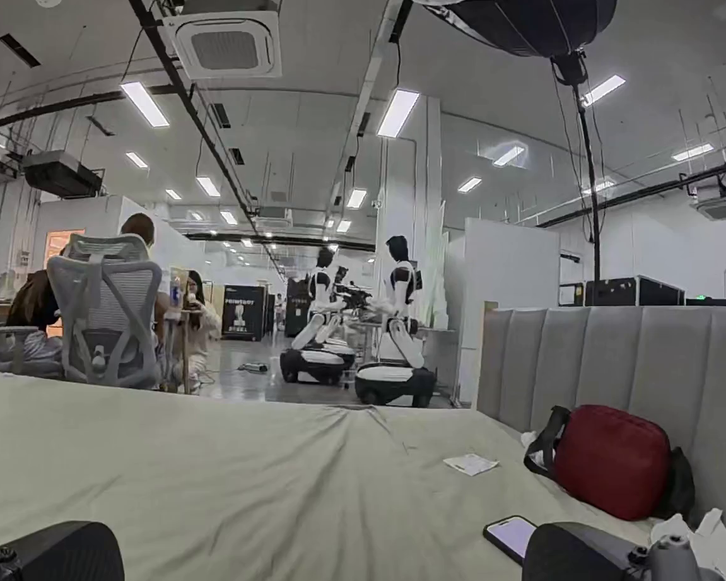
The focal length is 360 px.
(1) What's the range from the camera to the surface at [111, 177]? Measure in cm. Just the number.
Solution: 611.7
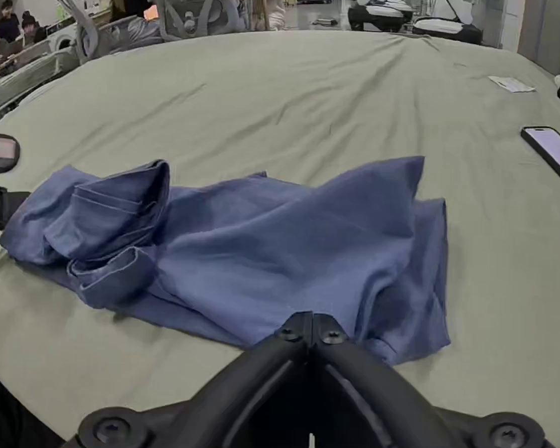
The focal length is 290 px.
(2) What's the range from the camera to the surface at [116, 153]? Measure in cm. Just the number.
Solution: 35.0
